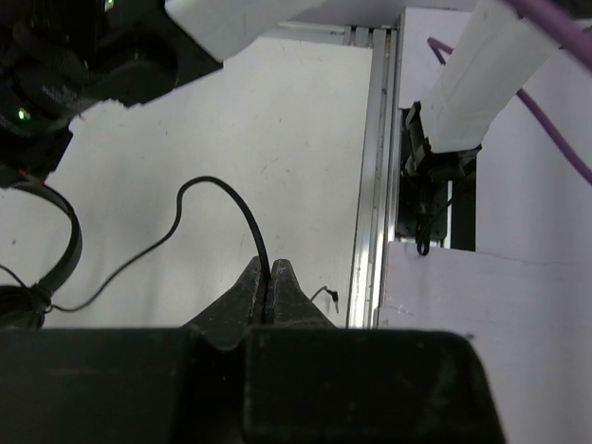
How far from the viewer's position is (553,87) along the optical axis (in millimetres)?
592

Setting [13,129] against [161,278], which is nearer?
[13,129]

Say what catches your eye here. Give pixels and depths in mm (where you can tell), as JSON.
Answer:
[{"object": "aluminium rail", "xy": [374, 184], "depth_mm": 553}, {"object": "thin black cord", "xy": [245, 207]}]

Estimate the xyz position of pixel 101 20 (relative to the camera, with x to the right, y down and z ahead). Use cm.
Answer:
(-11.3, -11.7, 21.2)

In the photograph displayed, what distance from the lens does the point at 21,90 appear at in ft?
0.812

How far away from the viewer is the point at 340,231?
1.734 ft

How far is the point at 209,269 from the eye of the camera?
0.512m

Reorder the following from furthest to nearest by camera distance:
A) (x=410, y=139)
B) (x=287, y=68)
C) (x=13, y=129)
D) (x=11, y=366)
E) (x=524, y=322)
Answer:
(x=287, y=68) → (x=524, y=322) → (x=410, y=139) → (x=13, y=129) → (x=11, y=366)

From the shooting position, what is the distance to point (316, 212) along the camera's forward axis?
0.536 meters

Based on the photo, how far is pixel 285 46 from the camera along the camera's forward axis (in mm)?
606

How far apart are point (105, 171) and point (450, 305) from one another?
52.8 cm

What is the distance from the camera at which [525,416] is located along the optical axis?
0.471 metres

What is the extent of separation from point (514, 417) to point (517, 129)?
16.02 inches

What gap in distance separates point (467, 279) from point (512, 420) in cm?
18.1

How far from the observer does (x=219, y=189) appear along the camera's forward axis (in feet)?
1.779

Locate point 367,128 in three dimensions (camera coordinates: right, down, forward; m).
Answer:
(0.109, -0.143, 0.573)

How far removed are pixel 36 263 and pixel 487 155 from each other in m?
0.675

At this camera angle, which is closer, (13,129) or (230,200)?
(13,129)
